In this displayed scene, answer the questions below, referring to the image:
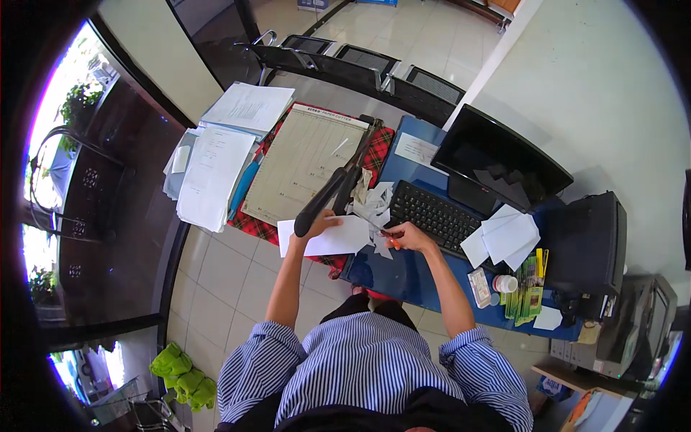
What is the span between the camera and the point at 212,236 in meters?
1.33

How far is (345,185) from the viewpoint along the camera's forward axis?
61.7cm

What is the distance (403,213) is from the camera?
0.64m

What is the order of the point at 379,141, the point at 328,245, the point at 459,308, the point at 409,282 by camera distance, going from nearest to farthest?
the point at 459,308, the point at 328,245, the point at 379,141, the point at 409,282

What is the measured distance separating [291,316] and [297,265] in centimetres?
11.1

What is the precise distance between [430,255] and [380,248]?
16.5 centimetres

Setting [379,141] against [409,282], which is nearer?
[379,141]

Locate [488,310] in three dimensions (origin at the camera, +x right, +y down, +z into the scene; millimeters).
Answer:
(422, 308, 610)

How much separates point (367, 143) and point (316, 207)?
1.354 feet

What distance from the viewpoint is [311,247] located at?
0.58 m

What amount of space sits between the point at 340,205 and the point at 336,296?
98.1 centimetres

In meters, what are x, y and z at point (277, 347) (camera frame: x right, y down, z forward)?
(-0.142, 0.214, 0.304)

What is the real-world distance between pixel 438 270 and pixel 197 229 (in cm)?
161.5

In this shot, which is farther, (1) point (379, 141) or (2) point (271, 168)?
(1) point (379, 141)

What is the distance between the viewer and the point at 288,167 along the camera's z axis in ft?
2.07

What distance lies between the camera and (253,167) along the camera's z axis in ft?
2.09

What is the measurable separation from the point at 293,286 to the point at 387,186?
405 millimetres

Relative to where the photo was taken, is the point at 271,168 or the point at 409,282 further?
the point at 409,282

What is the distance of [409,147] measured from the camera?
0.70m

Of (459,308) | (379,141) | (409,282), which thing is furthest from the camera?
(409,282)

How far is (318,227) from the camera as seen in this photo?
0.53 metres

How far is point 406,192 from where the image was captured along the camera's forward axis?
648 millimetres

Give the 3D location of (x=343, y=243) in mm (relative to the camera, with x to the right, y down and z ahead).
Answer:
(-50, 65, 575)
